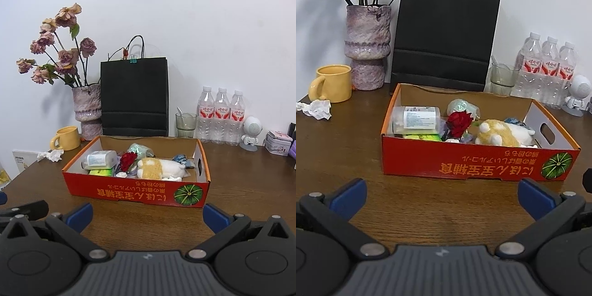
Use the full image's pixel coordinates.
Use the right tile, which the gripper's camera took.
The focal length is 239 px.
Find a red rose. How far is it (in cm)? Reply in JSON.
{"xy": [459, 122], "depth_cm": 45.1}
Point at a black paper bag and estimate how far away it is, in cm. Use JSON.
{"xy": [447, 32], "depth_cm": 58.1}
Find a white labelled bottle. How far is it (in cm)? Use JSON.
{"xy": [416, 118], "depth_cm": 41.3}
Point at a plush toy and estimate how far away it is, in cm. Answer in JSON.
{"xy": [503, 132], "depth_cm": 40.7}
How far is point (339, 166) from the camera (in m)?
0.358
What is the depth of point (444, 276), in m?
0.049
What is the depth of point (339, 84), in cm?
54.6
